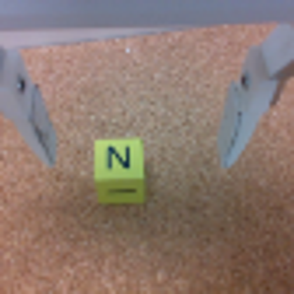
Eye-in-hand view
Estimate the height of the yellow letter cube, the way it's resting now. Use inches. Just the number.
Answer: 1.5
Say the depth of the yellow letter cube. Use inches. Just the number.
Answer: 9.9
